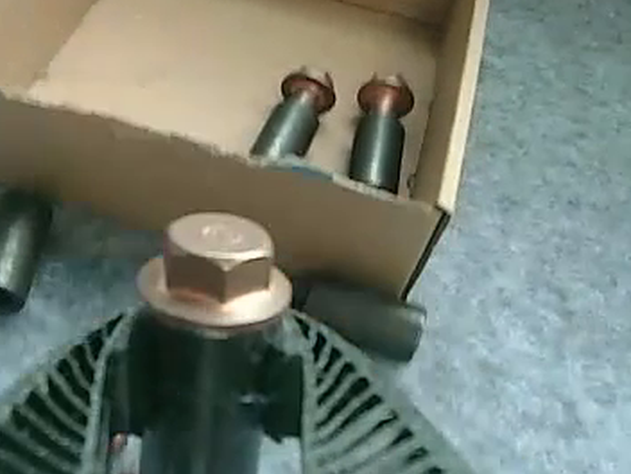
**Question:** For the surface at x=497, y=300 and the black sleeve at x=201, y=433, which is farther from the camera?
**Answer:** I'd go with the surface at x=497, y=300.

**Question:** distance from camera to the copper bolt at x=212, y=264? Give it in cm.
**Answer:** Somewhere near 10.4cm.

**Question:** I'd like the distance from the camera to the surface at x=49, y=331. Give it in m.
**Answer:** The surface at x=49, y=331 sits about 0.230m away.

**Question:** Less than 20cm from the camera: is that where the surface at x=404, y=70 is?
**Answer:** No

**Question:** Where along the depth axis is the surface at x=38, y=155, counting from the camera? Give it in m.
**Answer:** Estimated at 0.238m.

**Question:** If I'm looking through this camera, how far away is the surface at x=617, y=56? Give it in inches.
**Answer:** 14.2in or so.

